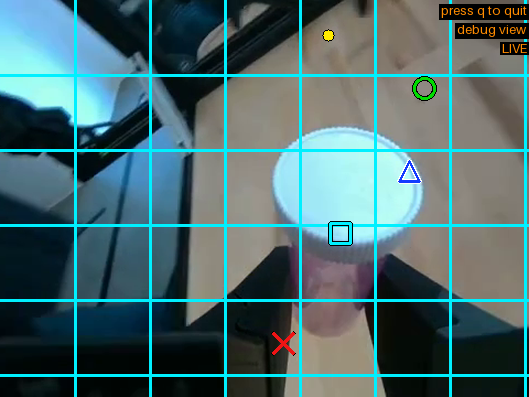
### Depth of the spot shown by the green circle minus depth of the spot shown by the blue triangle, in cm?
Roughly 24.2cm

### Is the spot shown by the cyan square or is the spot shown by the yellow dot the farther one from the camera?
The spot shown by the yellow dot

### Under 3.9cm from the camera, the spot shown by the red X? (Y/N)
N

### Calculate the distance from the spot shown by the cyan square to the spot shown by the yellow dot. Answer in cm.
Roughly 43.3cm

